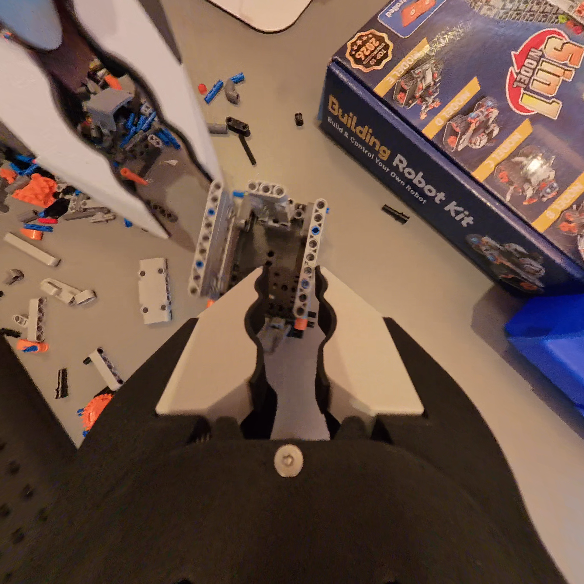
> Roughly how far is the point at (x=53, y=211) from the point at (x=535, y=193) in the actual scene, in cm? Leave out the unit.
37.5
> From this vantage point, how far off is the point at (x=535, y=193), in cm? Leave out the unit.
15.2
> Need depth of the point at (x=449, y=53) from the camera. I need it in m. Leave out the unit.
0.162
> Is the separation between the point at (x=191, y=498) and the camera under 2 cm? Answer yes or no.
no
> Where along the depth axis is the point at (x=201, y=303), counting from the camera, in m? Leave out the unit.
0.216
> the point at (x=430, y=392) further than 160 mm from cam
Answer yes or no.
no
